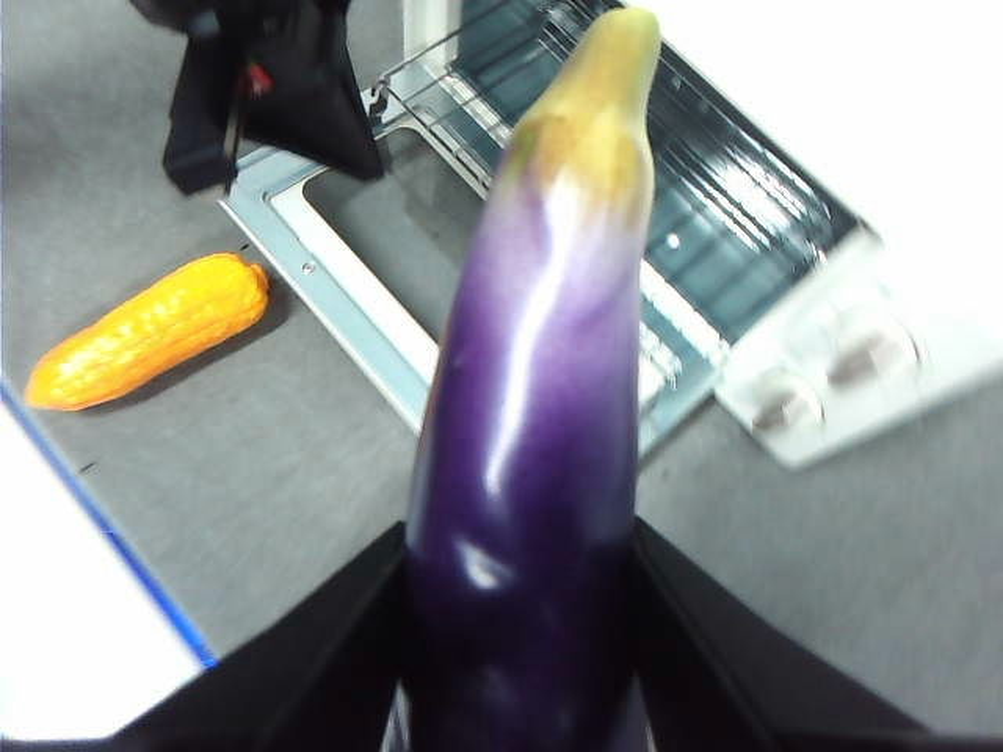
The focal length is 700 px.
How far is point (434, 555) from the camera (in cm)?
9.3
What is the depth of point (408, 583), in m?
0.102
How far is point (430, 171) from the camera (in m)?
0.496
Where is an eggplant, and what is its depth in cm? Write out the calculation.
Position in the image: (541, 408)
Edge pixels: (437, 376), (636, 385)
Size in pixels = √((636 − 437)² + (385 − 376)²) = 199 px
Real size ≈ 2.7 cm
Depth = focal length × real size / size in pixels = 700 × 2.7 / 199 = 9.5 cm
